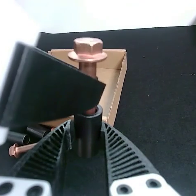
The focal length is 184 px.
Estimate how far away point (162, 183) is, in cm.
7.7
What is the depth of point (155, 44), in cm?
41.7
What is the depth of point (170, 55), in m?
0.380
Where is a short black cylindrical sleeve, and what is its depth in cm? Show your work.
Location: (88, 136)
Opposite edges: (75, 131), (100, 131)
Size in the image = 100 - 75 = 25 px
Physical size ~ 1.8 cm
Distance from the camera = focal length * physical size / size in the image = 184 * 1.8 / 25 = 13.2 cm
